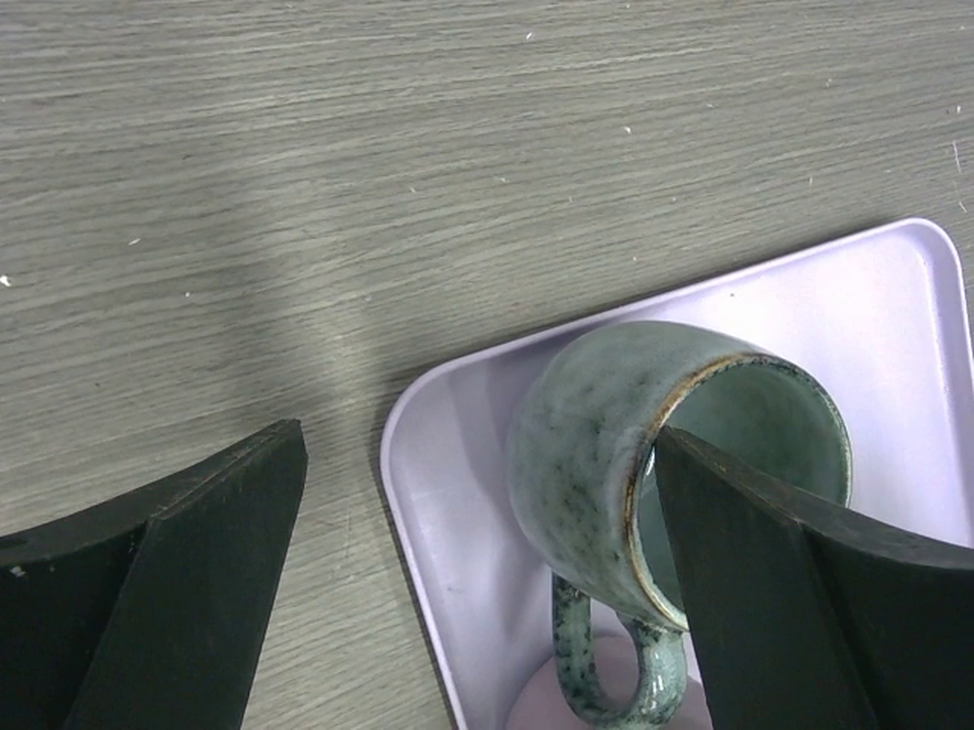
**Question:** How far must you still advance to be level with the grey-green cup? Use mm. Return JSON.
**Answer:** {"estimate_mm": 12}

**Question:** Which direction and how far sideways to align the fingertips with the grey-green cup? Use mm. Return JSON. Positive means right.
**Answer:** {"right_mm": 30}

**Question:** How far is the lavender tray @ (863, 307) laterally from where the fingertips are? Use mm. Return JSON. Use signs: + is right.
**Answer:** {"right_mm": 189}

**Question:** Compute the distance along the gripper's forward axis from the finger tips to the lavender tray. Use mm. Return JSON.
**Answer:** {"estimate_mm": 129}

